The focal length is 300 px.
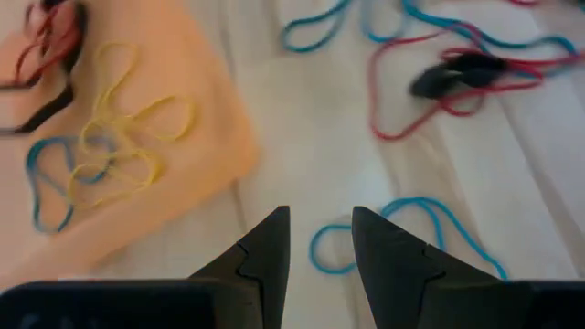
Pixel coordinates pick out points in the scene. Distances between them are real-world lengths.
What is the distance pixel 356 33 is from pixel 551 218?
0.582ft

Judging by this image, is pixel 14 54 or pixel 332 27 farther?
pixel 14 54

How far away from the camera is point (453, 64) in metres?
0.187

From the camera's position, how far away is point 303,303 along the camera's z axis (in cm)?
18.1

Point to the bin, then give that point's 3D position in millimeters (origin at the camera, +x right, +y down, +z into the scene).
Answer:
[119, 137], at (-134, -23, 225)

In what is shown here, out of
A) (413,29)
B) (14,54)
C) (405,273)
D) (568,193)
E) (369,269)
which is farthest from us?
(14,54)

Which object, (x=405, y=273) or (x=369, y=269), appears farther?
(x=369, y=269)

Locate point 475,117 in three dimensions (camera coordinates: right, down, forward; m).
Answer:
(0.121, -0.033, 0.197)

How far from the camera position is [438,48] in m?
0.213

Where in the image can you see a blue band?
(420, 199)

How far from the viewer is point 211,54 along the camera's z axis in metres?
0.235

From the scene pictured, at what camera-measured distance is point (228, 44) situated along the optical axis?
237 mm

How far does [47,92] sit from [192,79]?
0.126 m

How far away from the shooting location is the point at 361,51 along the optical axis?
0.722 feet

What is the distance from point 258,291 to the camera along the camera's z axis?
5.5 cm

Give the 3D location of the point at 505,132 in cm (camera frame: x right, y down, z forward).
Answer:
(13.7, -2.3, 19.2)

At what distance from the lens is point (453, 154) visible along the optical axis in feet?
0.631

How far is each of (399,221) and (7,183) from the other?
29.3 cm

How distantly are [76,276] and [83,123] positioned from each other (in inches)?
4.54
